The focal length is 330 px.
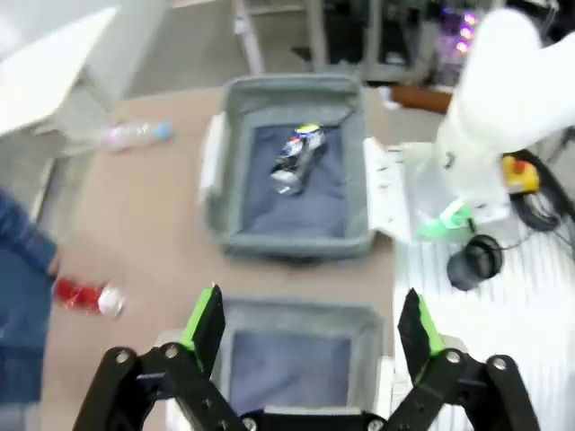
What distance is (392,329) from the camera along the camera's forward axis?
0.423 metres

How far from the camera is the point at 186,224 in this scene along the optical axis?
0.522 meters

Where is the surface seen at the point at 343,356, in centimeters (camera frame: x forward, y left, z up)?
(41.2, -7.6, -18.5)

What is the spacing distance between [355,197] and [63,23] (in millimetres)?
2213

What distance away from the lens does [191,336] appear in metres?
0.107

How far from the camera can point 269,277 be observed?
1.547ft

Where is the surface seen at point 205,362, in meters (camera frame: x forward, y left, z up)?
(0.112, 0.031, -0.053)

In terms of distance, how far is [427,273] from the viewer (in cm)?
58.7

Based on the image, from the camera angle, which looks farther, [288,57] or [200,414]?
[288,57]

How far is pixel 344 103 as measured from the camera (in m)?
0.527

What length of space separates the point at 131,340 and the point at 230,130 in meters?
0.375

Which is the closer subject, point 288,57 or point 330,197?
point 330,197

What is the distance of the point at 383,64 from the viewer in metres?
1.543

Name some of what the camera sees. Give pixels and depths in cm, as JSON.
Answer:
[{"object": "red can", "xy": [85, 297], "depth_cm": 44.6}, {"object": "basket", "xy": [216, 171], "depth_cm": 44.8}]

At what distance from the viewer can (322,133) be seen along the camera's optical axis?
0.550 m

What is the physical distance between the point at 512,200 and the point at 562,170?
0.606 ft

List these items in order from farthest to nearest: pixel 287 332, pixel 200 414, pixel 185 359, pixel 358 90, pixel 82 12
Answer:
pixel 82 12 → pixel 358 90 → pixel 287 332 → pixel 185 359 → pixel 200 414

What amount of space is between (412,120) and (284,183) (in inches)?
53.62
